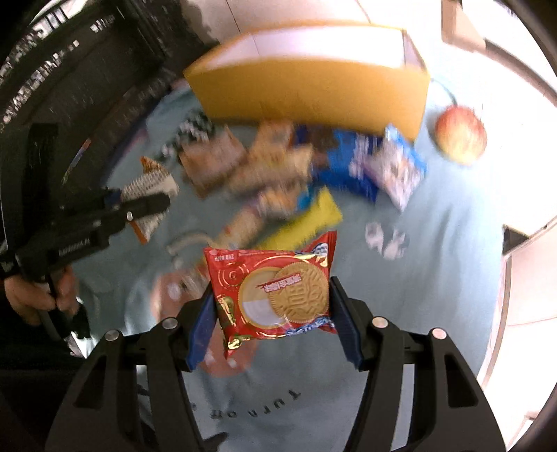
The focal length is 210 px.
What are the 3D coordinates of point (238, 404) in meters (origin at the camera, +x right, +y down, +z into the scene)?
(-0.038, 0.179, 0.159)

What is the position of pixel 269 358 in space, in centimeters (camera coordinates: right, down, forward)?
(-0.6, 12.4, 17.5)

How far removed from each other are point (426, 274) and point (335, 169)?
0.143 m

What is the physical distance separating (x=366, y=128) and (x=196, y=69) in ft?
0.866

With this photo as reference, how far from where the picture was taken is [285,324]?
0.094m

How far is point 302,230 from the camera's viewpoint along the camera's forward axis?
0.201 m

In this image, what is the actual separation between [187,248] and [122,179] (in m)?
0.251

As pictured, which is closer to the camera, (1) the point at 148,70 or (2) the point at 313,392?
(2) the point at 313,392

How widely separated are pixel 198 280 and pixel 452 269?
10.45 inches

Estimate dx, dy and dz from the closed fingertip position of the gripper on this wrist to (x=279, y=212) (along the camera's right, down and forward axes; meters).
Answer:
(0.002, -0.050, 0.067)

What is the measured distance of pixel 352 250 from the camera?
0.657 feet

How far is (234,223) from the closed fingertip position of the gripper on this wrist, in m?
0.108

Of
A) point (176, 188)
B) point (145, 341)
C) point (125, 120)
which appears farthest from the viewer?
point (125, 120)

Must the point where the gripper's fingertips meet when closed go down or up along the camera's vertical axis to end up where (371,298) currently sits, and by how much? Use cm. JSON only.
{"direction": "down", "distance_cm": 2.9}

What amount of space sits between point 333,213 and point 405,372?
175 mm

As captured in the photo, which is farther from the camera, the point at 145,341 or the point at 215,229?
the point at 215,229

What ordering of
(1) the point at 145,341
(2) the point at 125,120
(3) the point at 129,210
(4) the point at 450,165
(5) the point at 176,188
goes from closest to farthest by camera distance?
(1) the point at 145,341 < (3) the point at 129,210 < (5) the point at 176,188 < (4) the point at 450,165 < (2) the point at 125,120

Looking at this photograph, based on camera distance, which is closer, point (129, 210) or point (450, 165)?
point (129, 210)

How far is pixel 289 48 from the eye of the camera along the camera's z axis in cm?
32.8

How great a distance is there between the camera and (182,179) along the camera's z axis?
0.304 m

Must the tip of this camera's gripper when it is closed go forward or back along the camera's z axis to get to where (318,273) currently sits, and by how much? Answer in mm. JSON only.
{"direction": "back", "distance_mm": 29}

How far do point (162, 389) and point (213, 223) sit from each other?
0.226 metres

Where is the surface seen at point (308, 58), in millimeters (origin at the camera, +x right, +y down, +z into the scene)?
(34, -174, 168)

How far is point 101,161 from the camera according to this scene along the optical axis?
0.331 metres

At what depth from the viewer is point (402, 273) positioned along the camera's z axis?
0.578ft

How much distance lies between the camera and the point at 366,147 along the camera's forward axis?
0.215 meters

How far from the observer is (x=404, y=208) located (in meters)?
0.201
